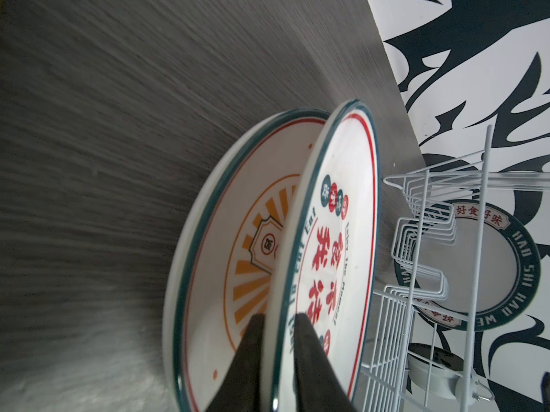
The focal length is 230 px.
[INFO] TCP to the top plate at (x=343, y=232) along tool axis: 0.084 metres
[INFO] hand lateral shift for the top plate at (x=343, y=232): 0.051 metres right
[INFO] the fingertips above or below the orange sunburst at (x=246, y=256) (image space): below
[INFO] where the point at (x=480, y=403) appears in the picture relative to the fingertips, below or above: below
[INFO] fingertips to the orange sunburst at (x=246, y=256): 0.043 metres
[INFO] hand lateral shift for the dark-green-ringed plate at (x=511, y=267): 0.305 metres right
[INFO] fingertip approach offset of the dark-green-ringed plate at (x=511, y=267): 0.166 metres
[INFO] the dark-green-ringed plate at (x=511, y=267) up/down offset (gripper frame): 0.122 metres down
